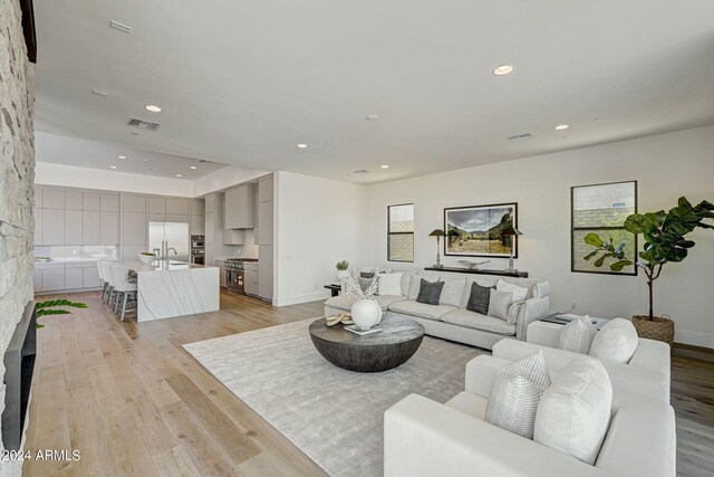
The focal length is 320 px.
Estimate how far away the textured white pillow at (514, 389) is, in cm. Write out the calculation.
Endpoints: (540, 350), (514, 433)
Physical span ≈ 39.4 cm
Span in pixels = √((540 − 514)² + (433 − 350)²) = 87 px
Distance = focal length × physical span / span in pixels = 320 × 39.4 / 87 = 144.9 cm
